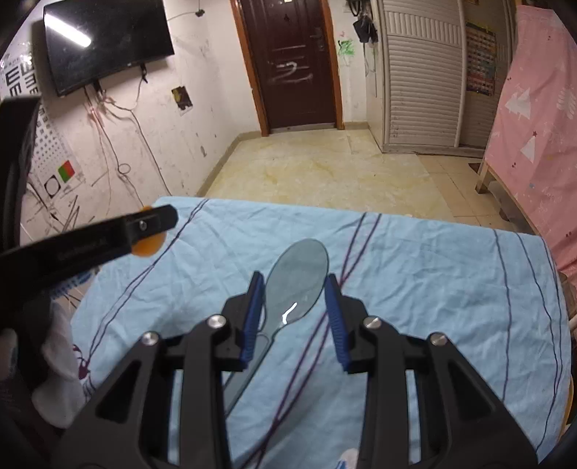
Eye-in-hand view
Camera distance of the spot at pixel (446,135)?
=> It's roughly 1.47 m from the lens.
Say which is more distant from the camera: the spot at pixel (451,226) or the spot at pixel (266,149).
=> That's the spot at pixel (266,149).
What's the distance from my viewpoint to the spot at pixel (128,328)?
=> About 0.17 m from the camera.
